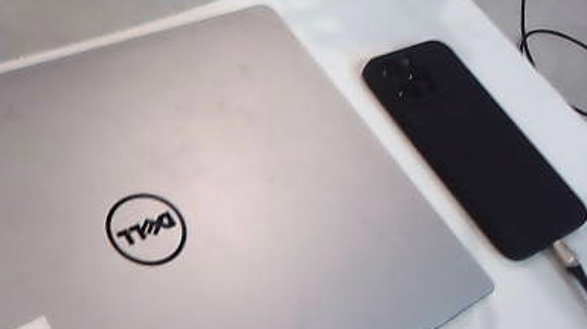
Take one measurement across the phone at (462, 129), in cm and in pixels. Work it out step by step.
Physical size: about 15.9 cm
Edge pixels: (399, 51), (552, 241)
Size in pixels = sqrt((552 - 399)^2 + (241 - 51)^2) = 244 px
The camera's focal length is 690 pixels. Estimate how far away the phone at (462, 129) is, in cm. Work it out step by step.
Distance = focal length * physical size / size in pixels = 690 * 15.9 / 244 = 45.0 cm
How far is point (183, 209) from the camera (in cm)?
35.1
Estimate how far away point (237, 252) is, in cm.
34.6
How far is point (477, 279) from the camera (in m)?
0.381
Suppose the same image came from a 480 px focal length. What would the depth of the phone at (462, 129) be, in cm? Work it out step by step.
Distance = focal length * physical size / size in pixels = 480 * 15.9 / 244 = 31.3 cm
